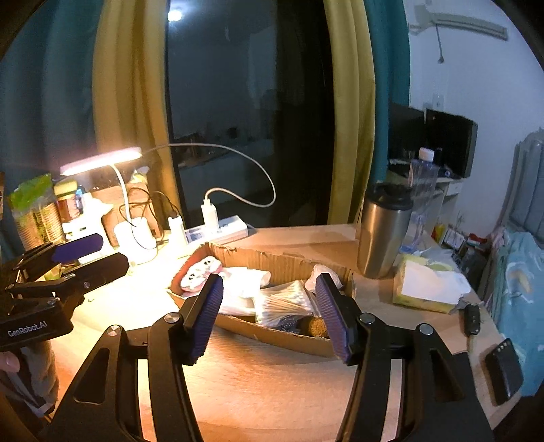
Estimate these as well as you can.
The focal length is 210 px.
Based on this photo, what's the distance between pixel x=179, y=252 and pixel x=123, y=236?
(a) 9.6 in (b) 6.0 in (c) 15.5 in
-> (b)
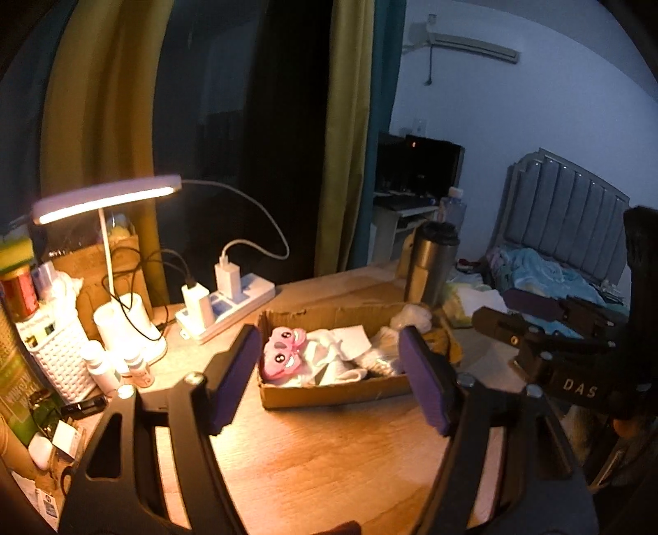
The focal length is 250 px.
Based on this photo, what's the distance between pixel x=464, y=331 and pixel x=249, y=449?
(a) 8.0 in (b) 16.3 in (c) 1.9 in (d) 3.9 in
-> (b)
